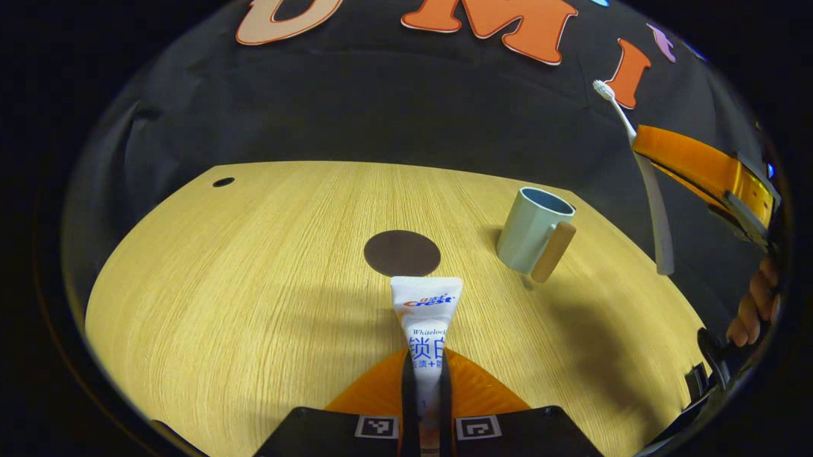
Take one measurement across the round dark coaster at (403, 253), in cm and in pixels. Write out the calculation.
Real span ≈ 10.5 cm
Opposite edges: (364, 253), (440, 253)
Apparent span = 440 - 364 = 76 px
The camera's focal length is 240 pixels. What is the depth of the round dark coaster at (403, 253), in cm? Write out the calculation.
Distance from the camera = focal length * real span / apparent span = 240 * 10.5 / 76 = 33.2 cm
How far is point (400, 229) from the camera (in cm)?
37.3
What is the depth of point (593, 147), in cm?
54.0
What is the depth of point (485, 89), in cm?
41.8
